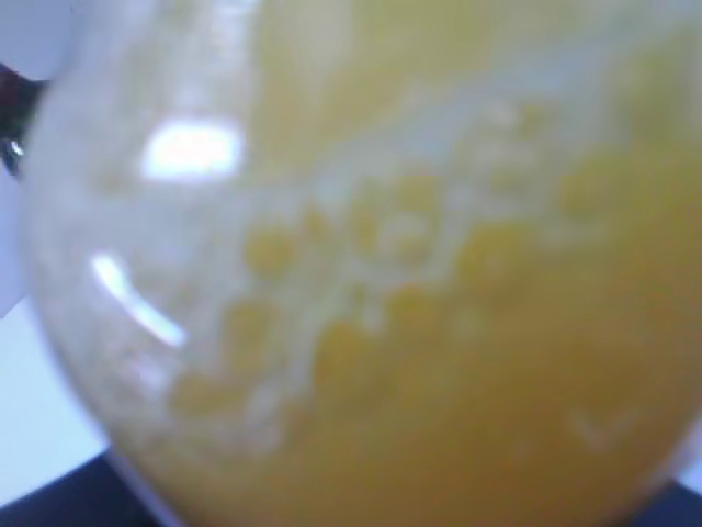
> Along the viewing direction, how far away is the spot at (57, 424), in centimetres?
about 37.9 cm
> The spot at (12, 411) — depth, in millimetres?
about 407 mm
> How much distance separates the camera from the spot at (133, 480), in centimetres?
about 7.4 cm
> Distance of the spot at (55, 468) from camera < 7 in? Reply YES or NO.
NO
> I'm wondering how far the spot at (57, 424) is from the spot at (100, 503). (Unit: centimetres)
about 37.2 cm
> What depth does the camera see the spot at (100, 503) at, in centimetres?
about 6.5 cm
